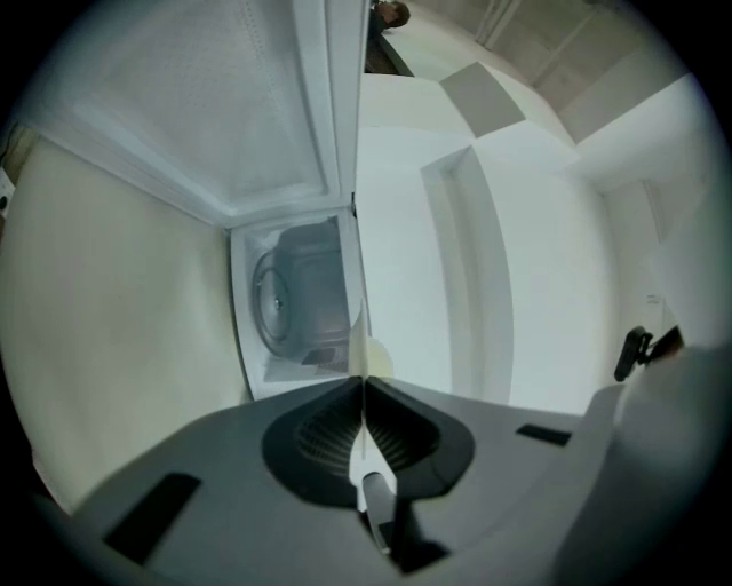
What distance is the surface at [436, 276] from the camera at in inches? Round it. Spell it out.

Twenty-three inches.

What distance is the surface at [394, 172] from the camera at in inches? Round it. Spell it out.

Twenty-three inches.

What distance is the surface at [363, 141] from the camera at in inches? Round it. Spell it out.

Eighteen inches.

